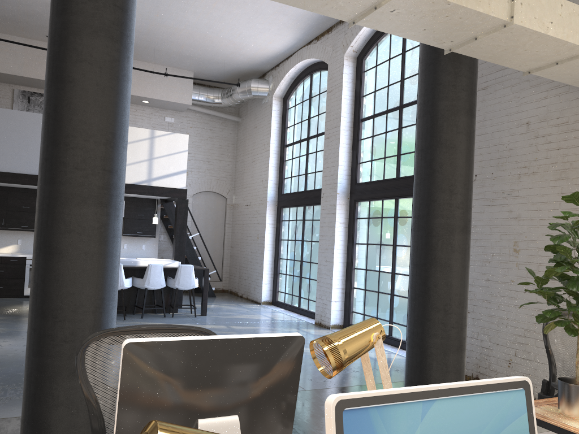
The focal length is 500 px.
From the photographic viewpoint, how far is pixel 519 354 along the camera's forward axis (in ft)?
16.9

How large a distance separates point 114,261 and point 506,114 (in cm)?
441

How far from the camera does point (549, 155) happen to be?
499cm

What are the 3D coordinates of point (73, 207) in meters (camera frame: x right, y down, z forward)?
(-1.31, -0.10, 3.04)

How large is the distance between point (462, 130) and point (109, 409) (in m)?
3.66

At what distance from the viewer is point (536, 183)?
5.10 m

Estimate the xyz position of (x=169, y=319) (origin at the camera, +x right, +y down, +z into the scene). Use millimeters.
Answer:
(-2087, 1638, 8707)

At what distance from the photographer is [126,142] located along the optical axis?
3.35 m

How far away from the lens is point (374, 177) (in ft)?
26.9

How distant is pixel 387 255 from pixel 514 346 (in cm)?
279

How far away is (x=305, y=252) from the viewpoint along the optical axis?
1019 centimetres

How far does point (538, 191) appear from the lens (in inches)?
200

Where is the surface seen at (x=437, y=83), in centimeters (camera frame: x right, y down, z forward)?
(132, -126, 448)

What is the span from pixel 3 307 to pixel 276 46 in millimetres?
7185

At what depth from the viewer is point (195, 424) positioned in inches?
49.7

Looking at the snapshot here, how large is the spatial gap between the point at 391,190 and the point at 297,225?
129 inches

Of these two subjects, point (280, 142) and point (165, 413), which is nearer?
point (165, 413)

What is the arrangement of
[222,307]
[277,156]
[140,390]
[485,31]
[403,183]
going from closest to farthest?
[140,390] → [485,31] → [403,183] → [222,307] → [277,156]

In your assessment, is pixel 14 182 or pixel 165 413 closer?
pixel 165 413

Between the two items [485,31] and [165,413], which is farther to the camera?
[485,31]

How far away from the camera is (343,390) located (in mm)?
5029

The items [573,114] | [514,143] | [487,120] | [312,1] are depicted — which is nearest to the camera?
[312,1]

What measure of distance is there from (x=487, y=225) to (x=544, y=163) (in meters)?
0.94
